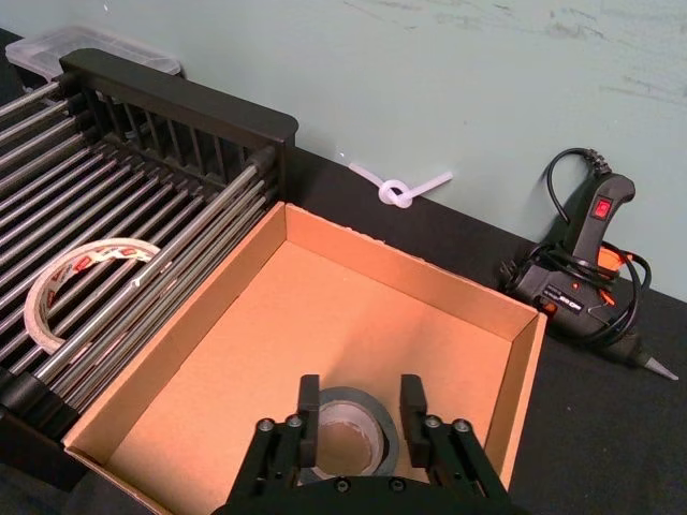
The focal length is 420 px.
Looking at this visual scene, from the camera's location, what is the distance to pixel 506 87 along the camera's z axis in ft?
0.93

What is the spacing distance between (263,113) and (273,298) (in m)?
0.13

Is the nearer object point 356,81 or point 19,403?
point 19,403

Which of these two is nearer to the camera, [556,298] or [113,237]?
[556,298]

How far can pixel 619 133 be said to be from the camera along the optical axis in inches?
10.56

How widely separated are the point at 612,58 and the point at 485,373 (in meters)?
0.21

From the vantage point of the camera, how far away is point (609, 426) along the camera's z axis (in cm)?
26.4

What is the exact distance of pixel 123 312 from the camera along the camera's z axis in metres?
0.22

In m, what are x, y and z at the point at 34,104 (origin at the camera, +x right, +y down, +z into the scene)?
(-0.247, -0.126, 0.332)

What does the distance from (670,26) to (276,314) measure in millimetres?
285

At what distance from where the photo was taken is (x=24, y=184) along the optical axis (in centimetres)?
35.2

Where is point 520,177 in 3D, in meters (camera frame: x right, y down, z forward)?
(0.134, -0.067, 0.324)

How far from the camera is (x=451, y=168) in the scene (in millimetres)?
350

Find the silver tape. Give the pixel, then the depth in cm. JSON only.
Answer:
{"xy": [347, 420], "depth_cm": 24.9}

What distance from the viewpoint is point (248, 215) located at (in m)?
0.30

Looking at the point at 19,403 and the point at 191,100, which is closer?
the point at 19,403

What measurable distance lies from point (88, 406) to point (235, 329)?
0.321 feet

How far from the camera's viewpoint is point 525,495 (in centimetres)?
23.7
